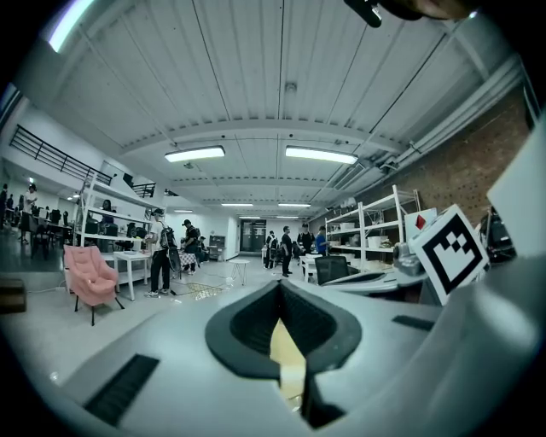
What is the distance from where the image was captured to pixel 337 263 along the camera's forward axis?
1.66 metres

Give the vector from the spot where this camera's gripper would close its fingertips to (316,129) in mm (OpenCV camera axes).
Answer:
(600, -1353, 1527)

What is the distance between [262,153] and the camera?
8.198ft

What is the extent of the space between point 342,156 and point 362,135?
1.647 ft

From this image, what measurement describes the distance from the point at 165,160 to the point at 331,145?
3.80 m

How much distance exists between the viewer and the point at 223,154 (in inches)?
77.15

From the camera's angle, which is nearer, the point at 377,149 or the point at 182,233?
the point at 377,149

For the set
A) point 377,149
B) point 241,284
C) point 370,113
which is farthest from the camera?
point 241,284

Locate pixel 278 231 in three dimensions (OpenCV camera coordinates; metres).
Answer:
(0.154, 0.581, 5.158)

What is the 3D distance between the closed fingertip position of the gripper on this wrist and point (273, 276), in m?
4.12

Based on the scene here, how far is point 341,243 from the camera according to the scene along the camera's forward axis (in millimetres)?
3579

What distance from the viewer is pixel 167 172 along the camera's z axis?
3.06 m

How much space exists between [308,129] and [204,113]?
1.57 metres

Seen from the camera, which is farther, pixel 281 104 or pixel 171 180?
pixel 171 180

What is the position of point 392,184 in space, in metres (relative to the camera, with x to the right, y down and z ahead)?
(2.614, -0.723, 2.220)

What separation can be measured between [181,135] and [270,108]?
1.48 m

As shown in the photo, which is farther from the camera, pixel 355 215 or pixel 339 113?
pixel 355 215

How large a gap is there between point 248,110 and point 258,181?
214.7 centimetres

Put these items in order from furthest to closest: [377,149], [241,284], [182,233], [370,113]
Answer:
[182,233] > [241,284] > [377,149] > [370,113]

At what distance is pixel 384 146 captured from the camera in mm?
1620

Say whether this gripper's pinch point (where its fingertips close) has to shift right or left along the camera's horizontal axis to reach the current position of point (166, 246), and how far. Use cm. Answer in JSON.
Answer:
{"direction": "left", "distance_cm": 203.1}

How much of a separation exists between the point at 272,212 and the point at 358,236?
3.17 m

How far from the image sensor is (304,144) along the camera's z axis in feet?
7.25

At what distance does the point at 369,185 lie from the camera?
2.96 meters

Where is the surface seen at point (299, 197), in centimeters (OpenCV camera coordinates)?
(95.0, -75.0, 478.7)

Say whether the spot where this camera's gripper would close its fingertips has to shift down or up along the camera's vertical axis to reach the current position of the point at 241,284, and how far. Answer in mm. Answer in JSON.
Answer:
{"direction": "down", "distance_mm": 1678}

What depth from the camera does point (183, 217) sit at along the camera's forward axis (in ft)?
17.11
